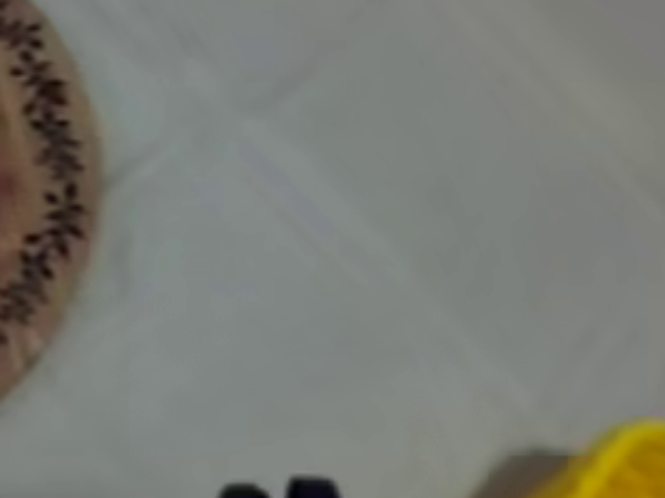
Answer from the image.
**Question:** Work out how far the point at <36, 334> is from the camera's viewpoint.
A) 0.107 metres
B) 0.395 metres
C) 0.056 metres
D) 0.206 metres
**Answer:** B

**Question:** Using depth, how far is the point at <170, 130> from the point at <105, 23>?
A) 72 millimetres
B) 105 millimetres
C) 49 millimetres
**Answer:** A

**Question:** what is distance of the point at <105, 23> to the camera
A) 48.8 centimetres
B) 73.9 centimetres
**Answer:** A

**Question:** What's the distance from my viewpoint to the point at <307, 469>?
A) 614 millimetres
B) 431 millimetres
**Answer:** B

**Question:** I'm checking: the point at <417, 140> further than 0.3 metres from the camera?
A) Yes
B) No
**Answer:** A

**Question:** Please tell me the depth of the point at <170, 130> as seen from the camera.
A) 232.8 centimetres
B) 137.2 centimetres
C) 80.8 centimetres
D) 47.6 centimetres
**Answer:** D

